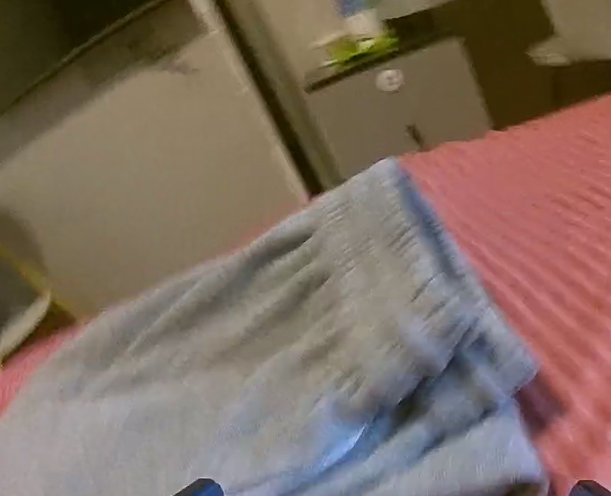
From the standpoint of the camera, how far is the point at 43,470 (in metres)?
0.30

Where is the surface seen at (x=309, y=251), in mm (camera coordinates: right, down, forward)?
(2, 2, 316)

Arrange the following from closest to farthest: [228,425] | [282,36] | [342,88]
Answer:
[228,425], [342,88], [282,36]

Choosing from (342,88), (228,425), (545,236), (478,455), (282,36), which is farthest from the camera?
(282,36)

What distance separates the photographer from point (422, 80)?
1.38m

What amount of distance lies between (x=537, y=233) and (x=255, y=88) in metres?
1.31

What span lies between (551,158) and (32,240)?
1969 millimetres

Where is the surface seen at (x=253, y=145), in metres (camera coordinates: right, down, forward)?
(-0.179, -0.347, 1.896)

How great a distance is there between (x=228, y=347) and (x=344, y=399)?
0.393 feet

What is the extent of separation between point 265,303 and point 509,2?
4.303ft

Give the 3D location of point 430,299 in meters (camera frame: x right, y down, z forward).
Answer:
(0.051, 0.020, 0.225)

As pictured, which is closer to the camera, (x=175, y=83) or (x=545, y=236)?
(x=545, y=236)

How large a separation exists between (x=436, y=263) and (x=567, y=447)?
0.318ft

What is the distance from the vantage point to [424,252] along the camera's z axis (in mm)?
248

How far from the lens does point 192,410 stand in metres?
0.30

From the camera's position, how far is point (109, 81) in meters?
1.81

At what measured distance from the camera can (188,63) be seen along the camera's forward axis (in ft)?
5.90

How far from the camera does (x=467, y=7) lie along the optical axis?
1331 millimetres

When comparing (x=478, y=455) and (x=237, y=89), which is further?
(x=237, y=89)

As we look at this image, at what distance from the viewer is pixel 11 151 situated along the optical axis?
6.118 feet

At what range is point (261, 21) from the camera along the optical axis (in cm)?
167.1

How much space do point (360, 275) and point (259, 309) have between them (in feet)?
0.24

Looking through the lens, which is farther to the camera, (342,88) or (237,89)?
(237,89)
